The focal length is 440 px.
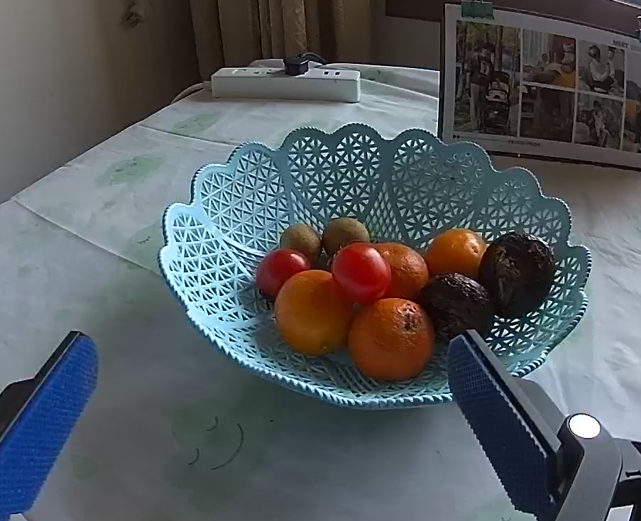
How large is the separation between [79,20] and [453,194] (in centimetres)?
67.4

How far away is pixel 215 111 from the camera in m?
0.468

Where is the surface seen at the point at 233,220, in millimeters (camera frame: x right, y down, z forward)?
(-51, -23, 253)

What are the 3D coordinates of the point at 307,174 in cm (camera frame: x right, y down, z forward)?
(-0.8, -5.8, 28.9)

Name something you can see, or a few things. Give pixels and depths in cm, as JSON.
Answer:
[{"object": "desk", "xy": [274, 495], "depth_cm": 15.6}]

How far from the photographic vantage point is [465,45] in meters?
0.358

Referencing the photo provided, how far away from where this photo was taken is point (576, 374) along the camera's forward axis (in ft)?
0.647

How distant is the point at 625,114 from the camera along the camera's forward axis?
36.1cm

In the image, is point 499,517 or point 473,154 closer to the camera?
point 499,517

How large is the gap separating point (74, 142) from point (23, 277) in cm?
52.0

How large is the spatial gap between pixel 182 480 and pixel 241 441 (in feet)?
0.102

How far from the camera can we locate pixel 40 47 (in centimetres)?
52.6

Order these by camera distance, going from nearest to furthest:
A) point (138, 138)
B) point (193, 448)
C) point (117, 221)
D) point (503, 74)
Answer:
point (193, 448) → point (117, 221) → point (503, 74) → point (138, 138)

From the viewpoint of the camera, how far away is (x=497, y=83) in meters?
0.368

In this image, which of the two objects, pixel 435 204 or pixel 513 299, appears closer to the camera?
pixel 513 299

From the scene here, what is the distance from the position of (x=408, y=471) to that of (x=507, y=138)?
1.092ft

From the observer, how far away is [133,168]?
0.363 meters

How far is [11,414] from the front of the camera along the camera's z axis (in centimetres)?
6.6
